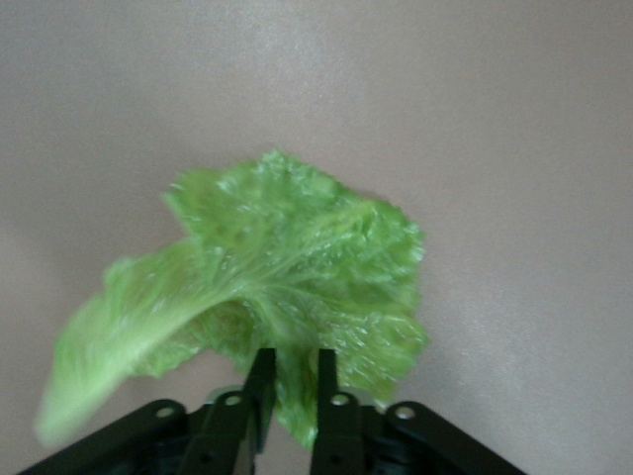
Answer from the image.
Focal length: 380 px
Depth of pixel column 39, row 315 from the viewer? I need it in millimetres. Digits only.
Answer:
190
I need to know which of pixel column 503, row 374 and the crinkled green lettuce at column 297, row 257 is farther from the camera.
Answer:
pixel column 503, row 374
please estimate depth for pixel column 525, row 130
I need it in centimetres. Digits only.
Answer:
17.9
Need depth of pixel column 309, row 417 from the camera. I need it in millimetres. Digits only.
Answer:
144
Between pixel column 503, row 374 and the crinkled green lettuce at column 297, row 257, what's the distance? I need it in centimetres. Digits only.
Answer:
12.9
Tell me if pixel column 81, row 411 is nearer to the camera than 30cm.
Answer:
Yes
